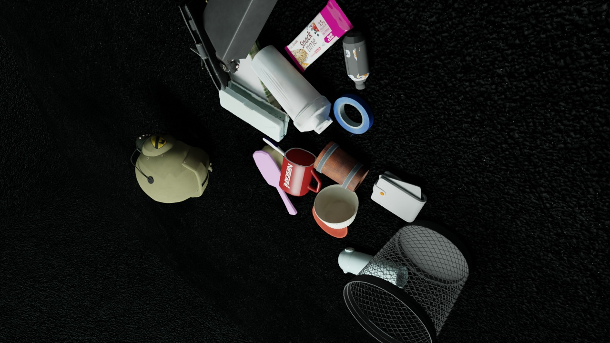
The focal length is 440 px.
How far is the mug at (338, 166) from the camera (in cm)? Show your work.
Edge pixels: (320, 152), (360, 184)
Real size across the view ≈ 12.4 cm
Size in pixels = √((360 − 320)² + (184 − 152)²) = 51 px
Distance from the camera = focal length × real size ÷ size in pixels = 440 × 12.4 ÷ 51 = 107.0 cm
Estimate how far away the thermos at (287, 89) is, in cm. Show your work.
Edge pixels: (254, 55), (326, 128)
Real size across the view ≈ 23.2 cm
Size in pixels = √((326 − 254)² + (128 − 55)²) = 103 px
Distance from the camera = focal length × real size ÷ size in pixels = 440 × 23.2 ÷ 103 = 99.1 cm
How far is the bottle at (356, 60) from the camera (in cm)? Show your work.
Edge pixels: (352, 30), (360, 89)
Real size across the view ≈ 11.5 cm
Size in pixels = √((360 − 352)² + (89 − 30)²) = 60 px
Distance from the camera = focal length × real size ÷ size in pixels = 440 × 11.5 ÷ 60 = 84.3 cm
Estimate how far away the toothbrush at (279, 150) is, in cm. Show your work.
Edge pixels: (262, 139), (315, 159)
Real size across the view ≈ 15.7 cm
Size in pixels = √((315 − 262)² + (159 − 139)²) = 57 px
Distance from the camera = focal length × real size ÷ size in pixels = 440 × 15.7 ÷ 57 = 121.2 cm
